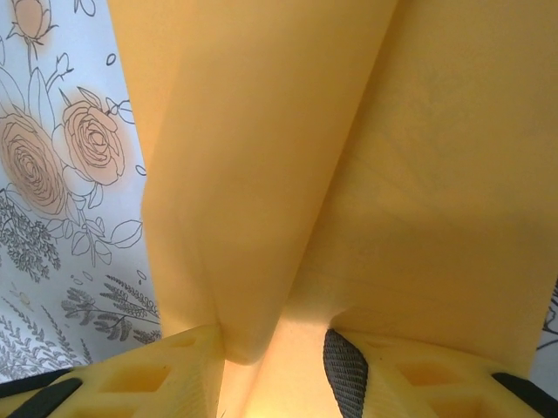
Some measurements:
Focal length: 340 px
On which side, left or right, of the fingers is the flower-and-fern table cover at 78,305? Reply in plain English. Relative to the gripper, the flower-and-fern table cover at 78,305 is on the left.
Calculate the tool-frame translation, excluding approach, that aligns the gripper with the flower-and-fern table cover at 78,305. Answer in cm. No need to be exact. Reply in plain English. To center the flower-and-fern table cover at 78,305 on the tool axis, the gripper moves 9cm to the left and 3cm down.
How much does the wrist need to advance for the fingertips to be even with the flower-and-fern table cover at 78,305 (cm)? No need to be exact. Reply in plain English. The approach depth from the fingertips to the flower-and-fern table cover at 78,305 is about 5cm.
